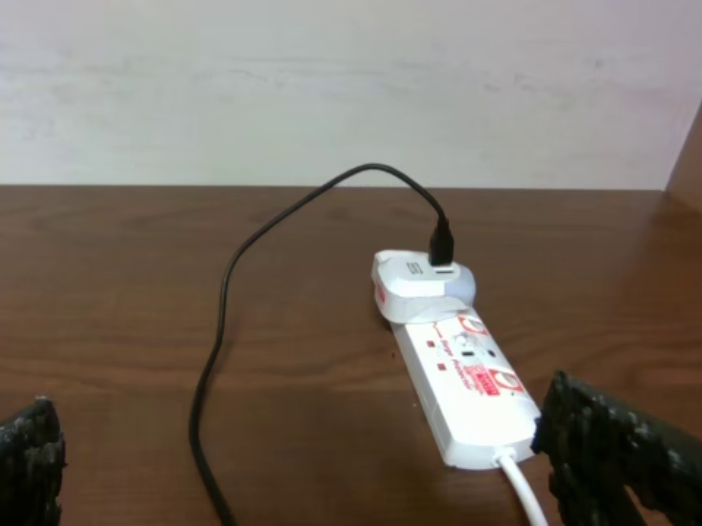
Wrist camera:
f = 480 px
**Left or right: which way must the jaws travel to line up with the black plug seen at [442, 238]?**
right

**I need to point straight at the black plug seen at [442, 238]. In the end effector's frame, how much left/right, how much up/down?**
right: 10.9 cm / down: 5.5 cm

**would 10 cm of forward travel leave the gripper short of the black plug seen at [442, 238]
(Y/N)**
Y

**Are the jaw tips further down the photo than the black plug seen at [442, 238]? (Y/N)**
Y

